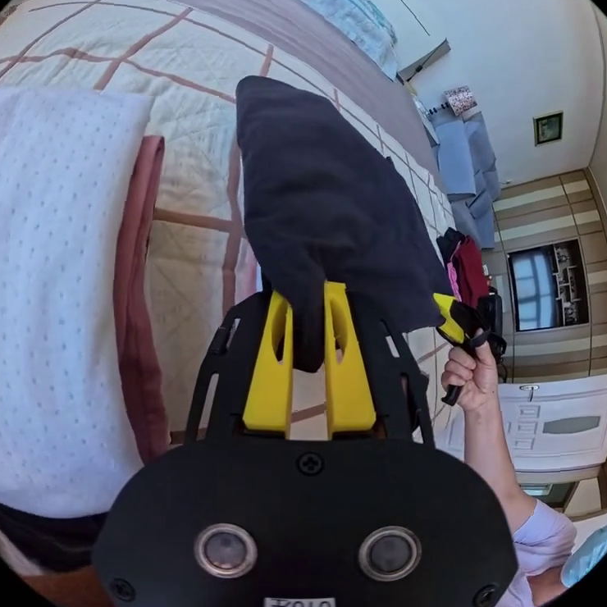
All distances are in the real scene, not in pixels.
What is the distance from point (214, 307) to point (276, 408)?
0.478ft

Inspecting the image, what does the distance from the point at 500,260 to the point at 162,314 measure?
418.5cm

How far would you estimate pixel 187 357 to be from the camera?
0.173 metres

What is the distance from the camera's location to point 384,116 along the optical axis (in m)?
0.576

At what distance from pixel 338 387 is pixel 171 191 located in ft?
0.676

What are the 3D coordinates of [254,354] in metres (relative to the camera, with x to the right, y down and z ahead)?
(-0.018, 0.019, 0.083)

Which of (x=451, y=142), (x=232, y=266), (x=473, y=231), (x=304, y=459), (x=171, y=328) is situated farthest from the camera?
(x=473, y=231)

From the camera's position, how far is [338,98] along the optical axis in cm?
39.2

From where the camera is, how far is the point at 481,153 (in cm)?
165.3

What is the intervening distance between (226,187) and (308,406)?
0.255 m

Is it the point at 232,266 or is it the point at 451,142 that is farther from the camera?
the point at 451,142

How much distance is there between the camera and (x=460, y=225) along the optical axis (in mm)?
2015

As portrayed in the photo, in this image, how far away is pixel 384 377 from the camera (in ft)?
0.248

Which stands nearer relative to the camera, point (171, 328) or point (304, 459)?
point (304, 459)

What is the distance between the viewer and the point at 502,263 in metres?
2.758

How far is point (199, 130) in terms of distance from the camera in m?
0.188

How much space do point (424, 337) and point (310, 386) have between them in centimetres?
37.6

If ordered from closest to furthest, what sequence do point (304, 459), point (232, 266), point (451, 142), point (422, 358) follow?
1. point (304, 459)
2. point (232, 266)
3. point (422, 358)
4. point (451, 142)

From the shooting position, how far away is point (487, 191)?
221.9 centimetres

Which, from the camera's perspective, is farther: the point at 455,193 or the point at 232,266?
the point at 455,193

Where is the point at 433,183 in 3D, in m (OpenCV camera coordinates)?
(0.551, -0.495, 0.793)

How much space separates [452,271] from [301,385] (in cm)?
70.5

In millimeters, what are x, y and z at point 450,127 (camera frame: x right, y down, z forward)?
(1347, -1555, 1431)
